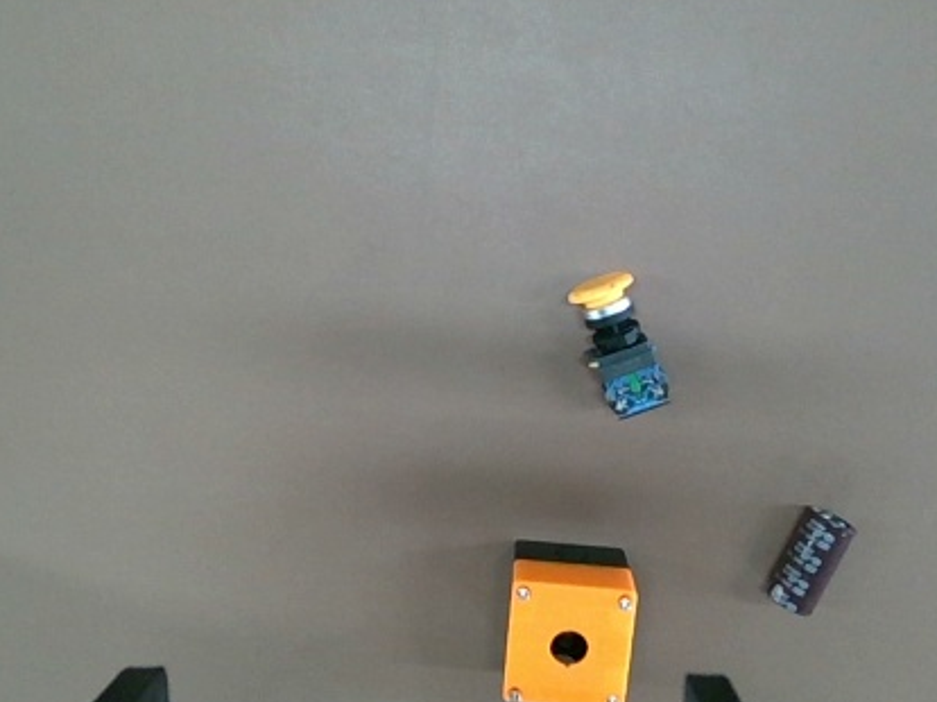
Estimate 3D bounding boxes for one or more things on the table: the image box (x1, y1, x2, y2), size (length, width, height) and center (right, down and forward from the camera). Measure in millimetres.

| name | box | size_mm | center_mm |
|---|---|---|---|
| black cylindrical capacitor | [767, 505, 856, 616] | [64, 28, 27] | [209, 127, 532] |

